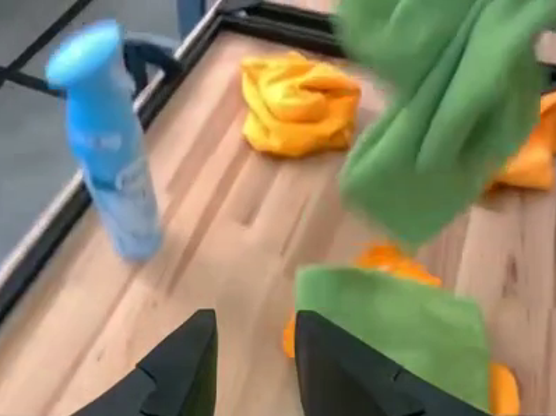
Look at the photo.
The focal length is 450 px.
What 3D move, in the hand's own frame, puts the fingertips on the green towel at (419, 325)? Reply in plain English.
Move 16.2 centimeters right, 13.5 centimeters down and 25.0 centimeters forward.

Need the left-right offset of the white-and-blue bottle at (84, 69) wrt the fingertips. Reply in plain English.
My estimate is 10.2 centimeters left.

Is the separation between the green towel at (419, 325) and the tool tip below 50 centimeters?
Yep.

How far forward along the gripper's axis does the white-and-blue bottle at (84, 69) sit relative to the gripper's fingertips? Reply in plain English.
I'd say 23.0 centimeters.

